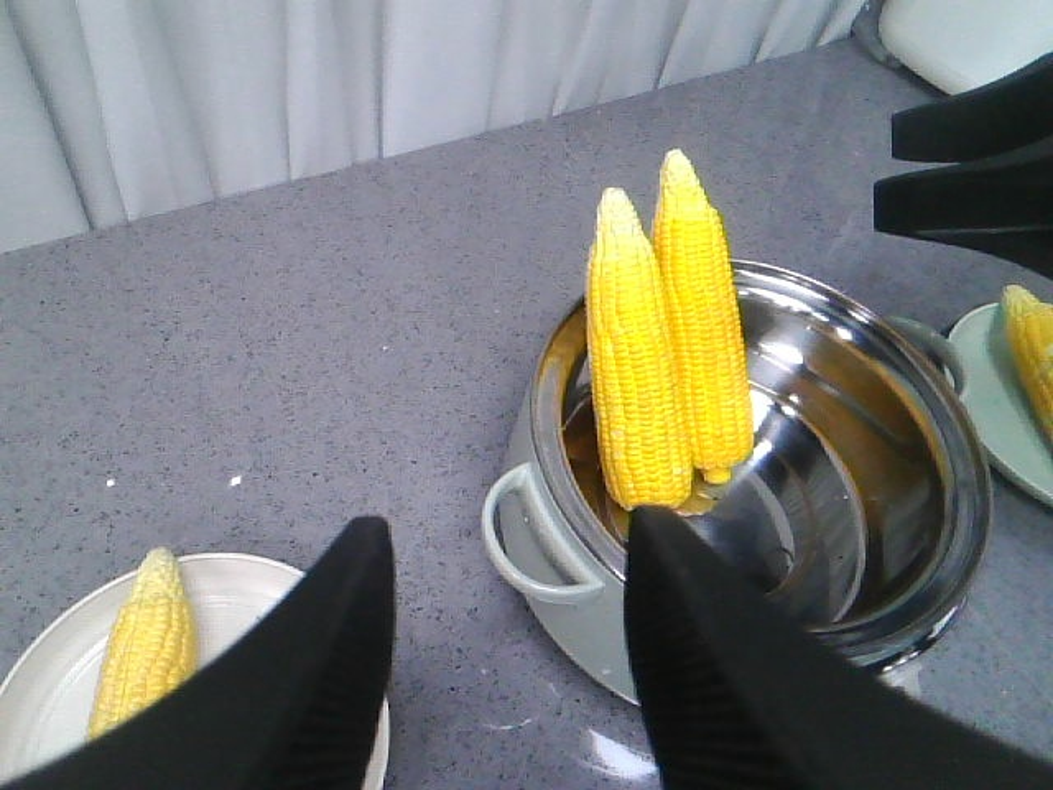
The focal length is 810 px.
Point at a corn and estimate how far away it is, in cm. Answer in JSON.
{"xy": [152, 649], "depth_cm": 39.0}
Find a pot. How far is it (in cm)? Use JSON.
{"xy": [861, 492], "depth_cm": 46.3}
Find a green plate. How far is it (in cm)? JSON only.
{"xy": [996, 399], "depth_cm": 60.6}
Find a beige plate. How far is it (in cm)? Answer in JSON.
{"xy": [232, 588], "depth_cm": 45.2}
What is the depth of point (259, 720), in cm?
6.8
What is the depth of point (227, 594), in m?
0.451
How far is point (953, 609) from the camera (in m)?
0.367
